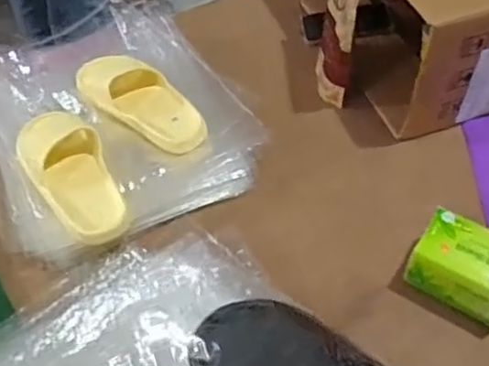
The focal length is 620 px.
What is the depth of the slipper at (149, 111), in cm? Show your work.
Opposite edges: (83, 64), (206, 141)
True size across the view ≈ 22.6 cm
Apparent size = √((206 - 83)² + (141 - 64)²) = 145 px
Distance from the camera = focal length · true size / apparent size = 620 · 22.6 / 145 = 96.6 cm
